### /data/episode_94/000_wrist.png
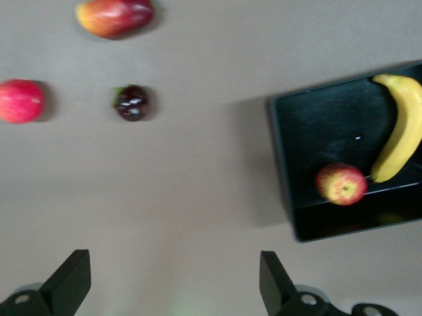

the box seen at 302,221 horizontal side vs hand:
right
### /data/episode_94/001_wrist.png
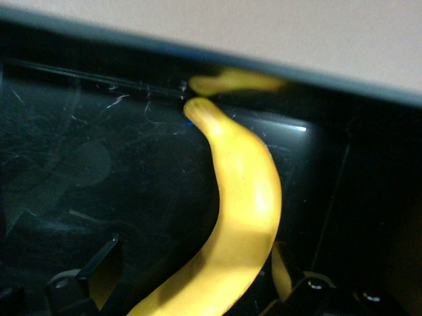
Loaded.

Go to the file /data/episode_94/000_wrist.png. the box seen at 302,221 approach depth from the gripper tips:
34.7 cm
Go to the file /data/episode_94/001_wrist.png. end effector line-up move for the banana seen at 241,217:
2.6 cm to the right / 3.2 cm up
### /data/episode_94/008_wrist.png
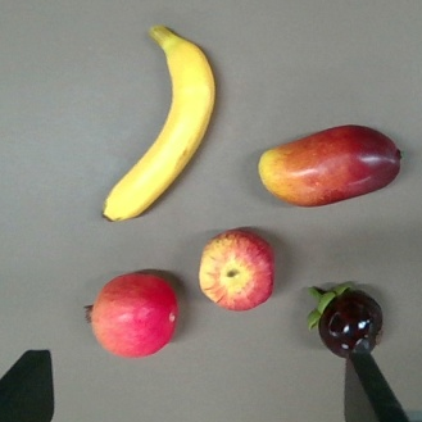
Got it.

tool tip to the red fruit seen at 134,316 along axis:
26.8 cm
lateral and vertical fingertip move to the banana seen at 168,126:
4.6 cm to the left / 9.5 cm up
